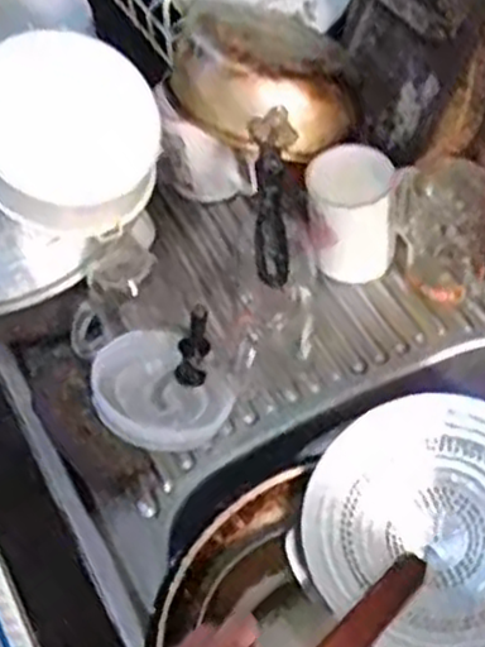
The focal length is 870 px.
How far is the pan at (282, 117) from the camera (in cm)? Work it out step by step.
Edge pixels: (173, 41), (288, 277)
True size: about 22.8 cm
Size in pixels = sqrt((288 - 173)^2 + (277 - 41)^2) = 263 px
Depth = focal length * true size / size in pixels = 870 * 22.8 / 263 = 75.4 cm
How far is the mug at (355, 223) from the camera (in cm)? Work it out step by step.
Edge pixels: (350, 144), (350, 285)
True size: about 13.0 cm
Size in pixels = 285 - 144 = 141 px
Depth = focal length * true size / size in pixels = 870 * 13.0 / 141 = 80.2 cm
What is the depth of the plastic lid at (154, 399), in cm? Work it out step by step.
Edge pixels: (91, 390), (234, 391)
True size: about 12.1 cm
Size in pixels = sqrt((234 - 91)^2 + (391 - 390)^2) = 143 px
Depth = focal length * true size / size in pixels = 870 * 12.1 / 143 = 73.6 cm
